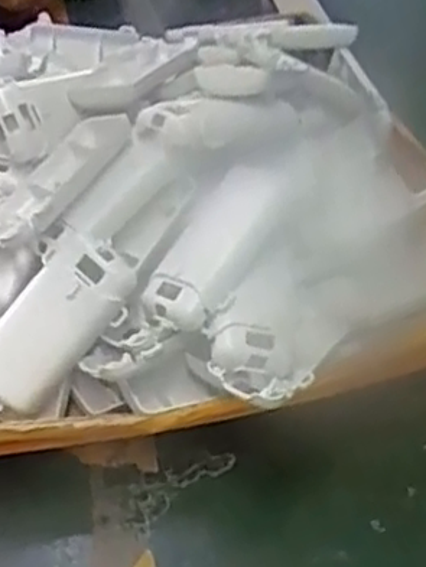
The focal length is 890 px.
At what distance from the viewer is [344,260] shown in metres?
0.46

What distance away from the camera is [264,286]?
0.44m

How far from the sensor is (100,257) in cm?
44.5

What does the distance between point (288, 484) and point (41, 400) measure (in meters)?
0.14

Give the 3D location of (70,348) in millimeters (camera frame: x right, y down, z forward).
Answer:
(-73, 33, 450)

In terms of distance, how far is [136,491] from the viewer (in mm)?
450

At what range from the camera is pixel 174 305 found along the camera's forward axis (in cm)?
43.6

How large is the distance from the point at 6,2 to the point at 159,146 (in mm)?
455

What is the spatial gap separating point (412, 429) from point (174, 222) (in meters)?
0.17

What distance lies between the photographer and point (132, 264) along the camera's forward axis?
1.509 feet

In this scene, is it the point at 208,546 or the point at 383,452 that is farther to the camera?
the point at 383,452

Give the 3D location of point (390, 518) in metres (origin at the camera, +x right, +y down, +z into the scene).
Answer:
(0.088, 0.117, 0.442)

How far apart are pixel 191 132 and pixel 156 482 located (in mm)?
185

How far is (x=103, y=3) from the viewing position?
930mm

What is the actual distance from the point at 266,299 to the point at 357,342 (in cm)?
5.4

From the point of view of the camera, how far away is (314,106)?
0.58 metres

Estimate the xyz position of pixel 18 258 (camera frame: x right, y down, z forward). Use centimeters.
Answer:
(-10.5, -1.3, 47.6)

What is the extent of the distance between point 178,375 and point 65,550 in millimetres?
107

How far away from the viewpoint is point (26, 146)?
19.14 inches
